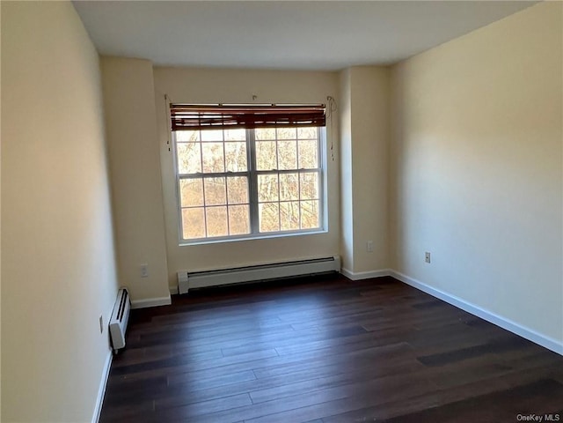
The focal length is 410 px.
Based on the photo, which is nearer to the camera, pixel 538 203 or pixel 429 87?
pixel 538 203

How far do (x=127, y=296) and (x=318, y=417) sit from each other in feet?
7.45

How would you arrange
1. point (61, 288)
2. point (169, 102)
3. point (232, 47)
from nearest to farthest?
point (61, 288), point (232, 47), point (169, 102)

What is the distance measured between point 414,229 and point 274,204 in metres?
1.52

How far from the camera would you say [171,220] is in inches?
166

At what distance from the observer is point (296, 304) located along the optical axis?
12.7ft

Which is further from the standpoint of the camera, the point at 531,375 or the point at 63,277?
the point at 531,375

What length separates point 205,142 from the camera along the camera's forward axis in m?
4.33

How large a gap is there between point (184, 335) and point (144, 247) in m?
1.04

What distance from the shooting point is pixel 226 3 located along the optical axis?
2473 mm

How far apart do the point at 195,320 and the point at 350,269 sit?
188 centimetres

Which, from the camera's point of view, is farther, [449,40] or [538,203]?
[449,40]

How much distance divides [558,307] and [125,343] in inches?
120

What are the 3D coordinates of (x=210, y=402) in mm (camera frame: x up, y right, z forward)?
(-1081, -402, 2346)

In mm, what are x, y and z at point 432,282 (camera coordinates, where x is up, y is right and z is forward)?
(-687, 1464, 4008)

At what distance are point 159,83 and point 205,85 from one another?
44 cm

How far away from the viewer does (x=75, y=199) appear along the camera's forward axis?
7.04 ft

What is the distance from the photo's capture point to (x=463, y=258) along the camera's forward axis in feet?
11.7

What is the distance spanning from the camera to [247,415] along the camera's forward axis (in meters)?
2.21

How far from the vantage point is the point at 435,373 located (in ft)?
8.44

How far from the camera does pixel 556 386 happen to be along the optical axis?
237 cm

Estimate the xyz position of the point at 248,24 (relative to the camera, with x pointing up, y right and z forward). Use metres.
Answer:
(1.29, -0.23, 2.86)

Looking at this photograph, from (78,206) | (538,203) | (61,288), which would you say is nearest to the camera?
(61,288)
